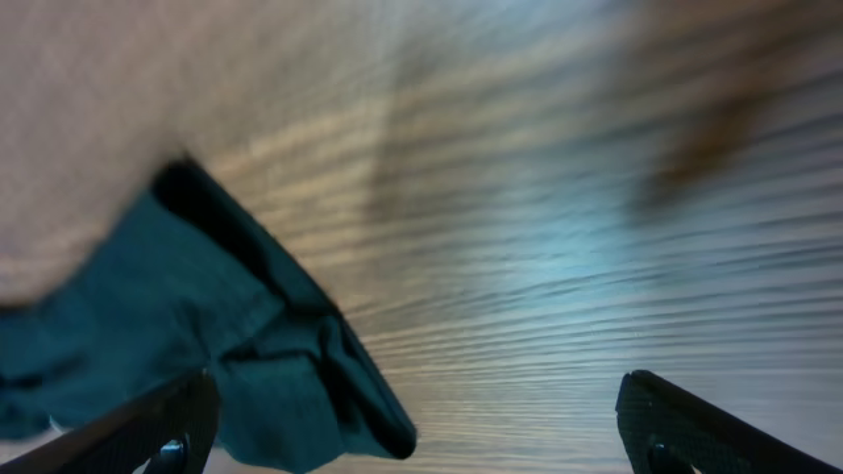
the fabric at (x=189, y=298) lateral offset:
0.11 meters to the left
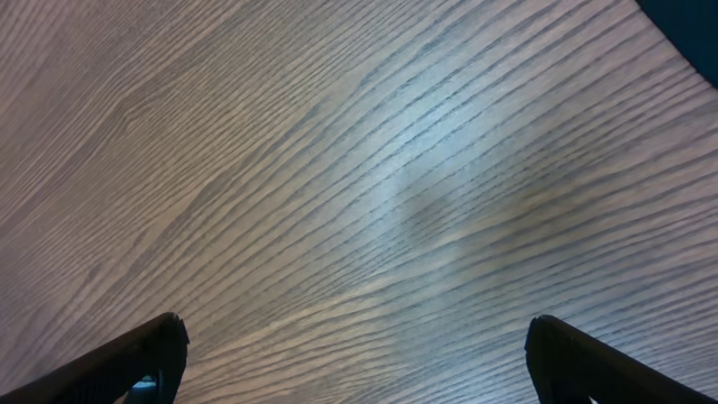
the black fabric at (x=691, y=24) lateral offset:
0.17 meters to the right
